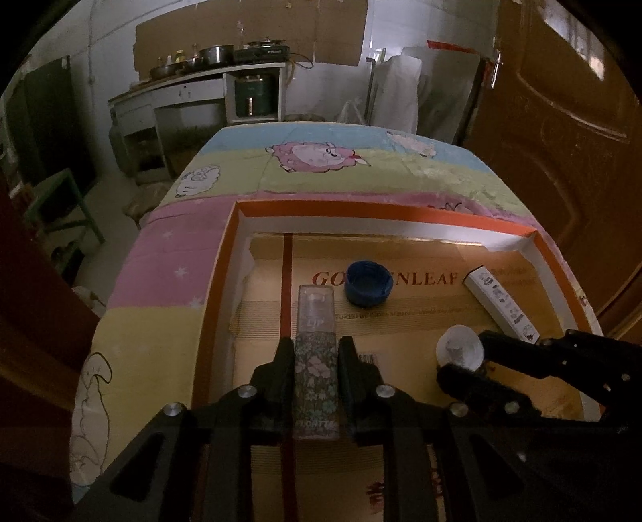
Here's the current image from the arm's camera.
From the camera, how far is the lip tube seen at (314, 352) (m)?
0.109 meters.
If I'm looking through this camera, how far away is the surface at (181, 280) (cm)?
15.5 centimeters.
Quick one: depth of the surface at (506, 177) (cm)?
59.4 centimeters.
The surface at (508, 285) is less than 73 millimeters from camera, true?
No.
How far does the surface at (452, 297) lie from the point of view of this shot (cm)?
16.0 centimeters.
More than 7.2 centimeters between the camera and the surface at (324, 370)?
Yes.
